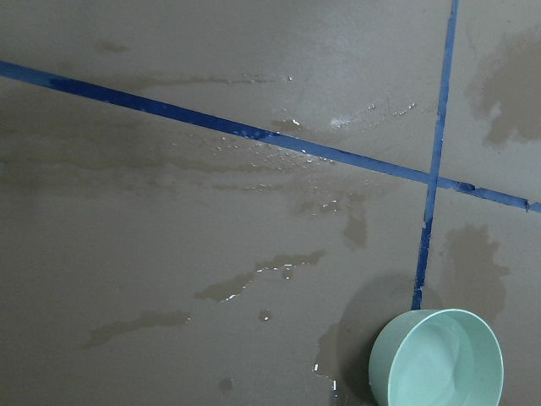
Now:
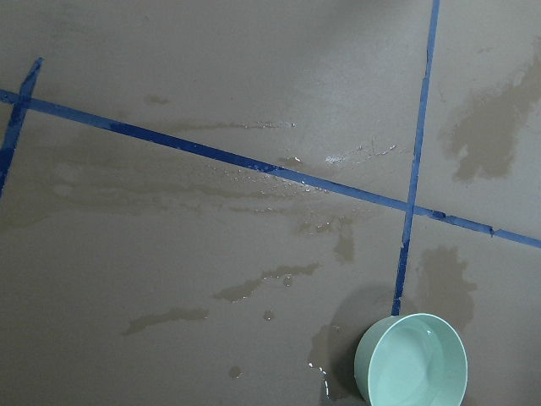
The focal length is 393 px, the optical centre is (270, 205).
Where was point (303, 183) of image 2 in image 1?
[304, 152]
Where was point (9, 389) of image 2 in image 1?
out of view
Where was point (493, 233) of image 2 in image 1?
[528, 207]
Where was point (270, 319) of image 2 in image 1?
[266, 320]
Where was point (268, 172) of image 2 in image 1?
[259, 140]
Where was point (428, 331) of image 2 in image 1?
[456, 328]
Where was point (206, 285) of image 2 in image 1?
[186, 283]
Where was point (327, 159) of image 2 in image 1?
[333, 121]
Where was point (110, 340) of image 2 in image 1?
[64, 356]
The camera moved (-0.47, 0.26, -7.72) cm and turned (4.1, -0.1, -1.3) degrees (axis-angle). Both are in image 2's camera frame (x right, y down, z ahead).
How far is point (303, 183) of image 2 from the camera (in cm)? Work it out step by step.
Match in image 1: (304, 152)
Lens distortion: small
Without the rotation = (304, 152) rotated by (-4.1, 0.1, 1.3) degrees = (305, 181)
Shift in x = 305 - 303 = 2 px, too small to triangulate
Depth by eye: about 40.8 cm
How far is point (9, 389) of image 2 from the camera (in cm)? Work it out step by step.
Match in image 1: out of view, so can't triangulate
Depth by eye: about 30.8 cm
